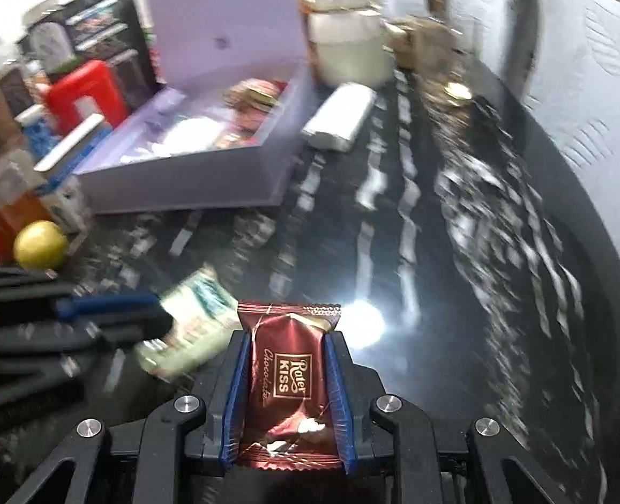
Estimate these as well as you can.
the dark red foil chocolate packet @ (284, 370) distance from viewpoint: 11.0 cm
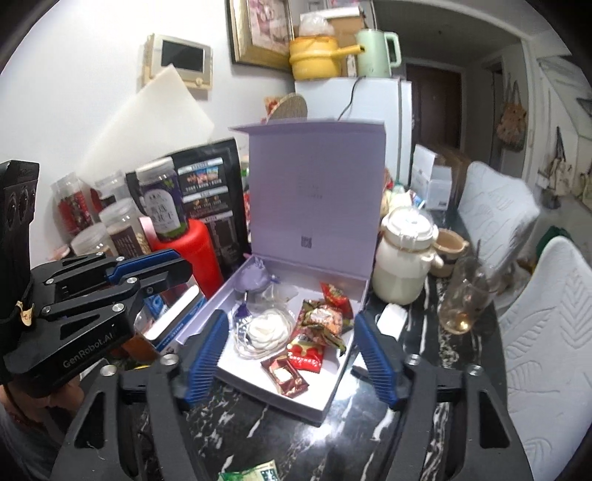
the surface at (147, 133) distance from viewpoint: 37.5 cm
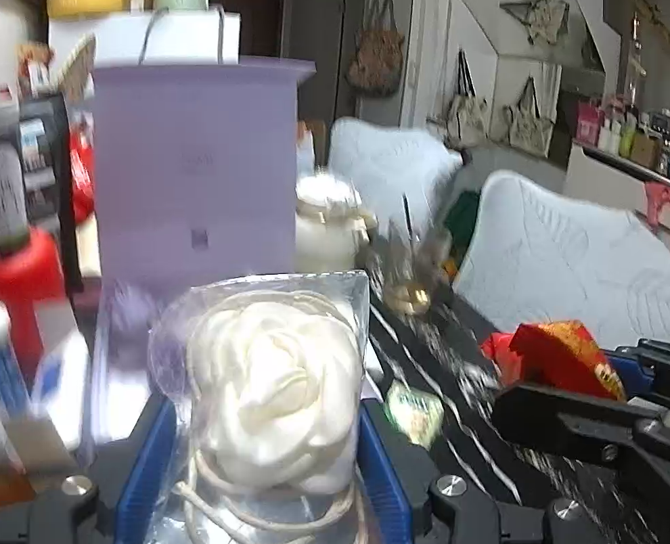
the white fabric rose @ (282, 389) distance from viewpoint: 9.7 cm
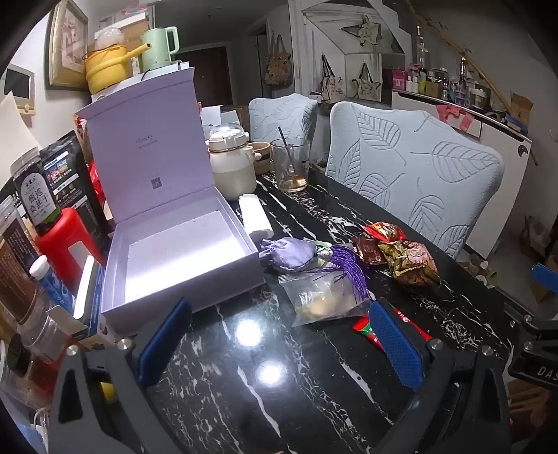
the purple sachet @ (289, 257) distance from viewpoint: 24.9 cm
